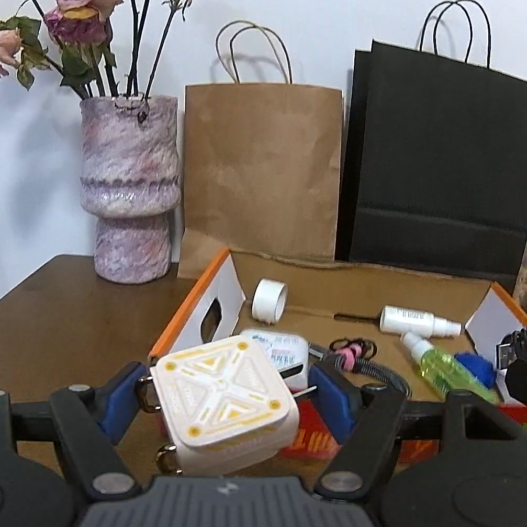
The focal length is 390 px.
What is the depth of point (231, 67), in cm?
49.1
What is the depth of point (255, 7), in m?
0.453
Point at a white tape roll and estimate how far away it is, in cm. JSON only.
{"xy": [270, 295], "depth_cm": 41.0}
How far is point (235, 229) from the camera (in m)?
0.510
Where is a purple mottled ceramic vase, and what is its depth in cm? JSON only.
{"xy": [131, 158], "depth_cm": 43.2}
